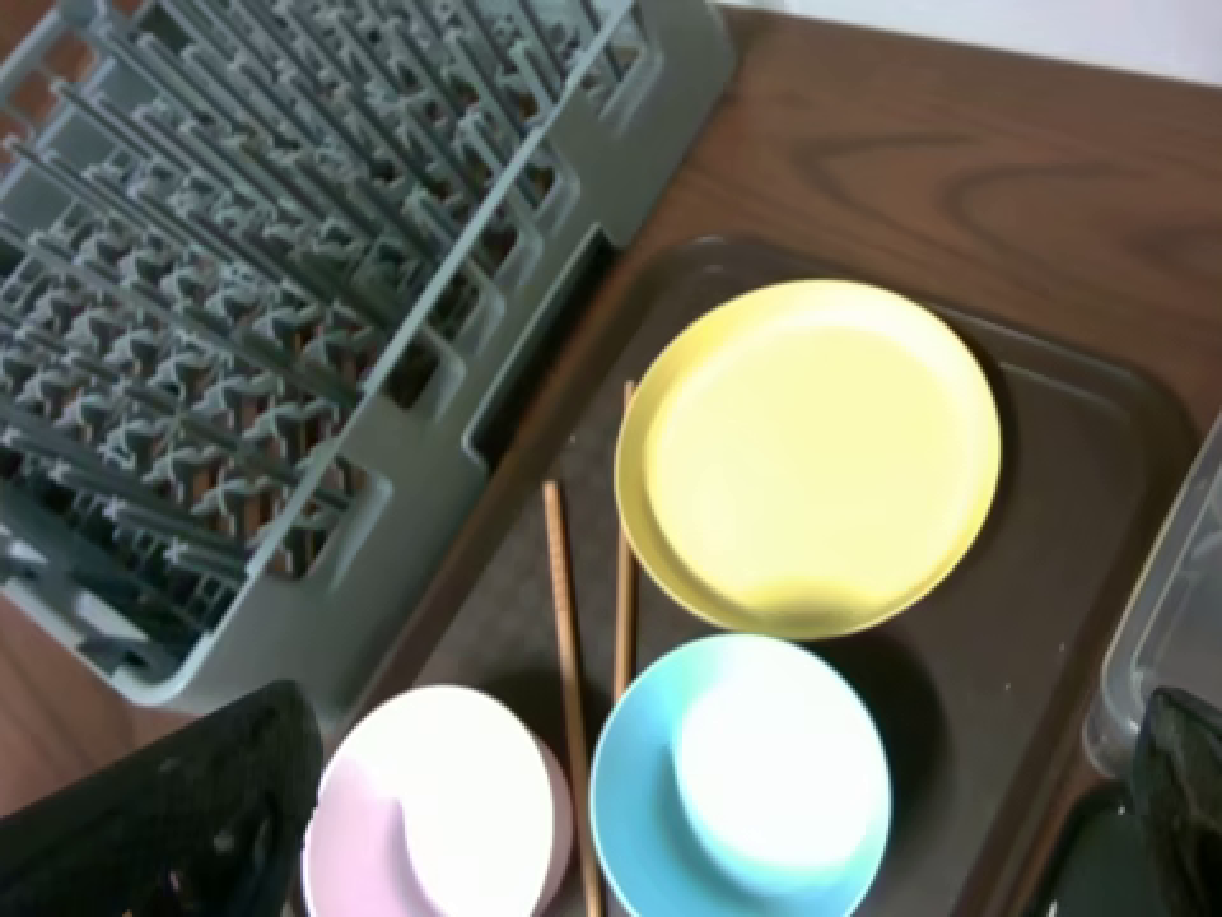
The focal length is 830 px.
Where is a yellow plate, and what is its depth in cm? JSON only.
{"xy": [810, 431], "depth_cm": 41.7}
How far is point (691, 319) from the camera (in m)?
0.468
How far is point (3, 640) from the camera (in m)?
0.517
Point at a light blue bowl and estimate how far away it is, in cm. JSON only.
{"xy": [681, 869], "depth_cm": 34.4}
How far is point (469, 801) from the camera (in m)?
0.387
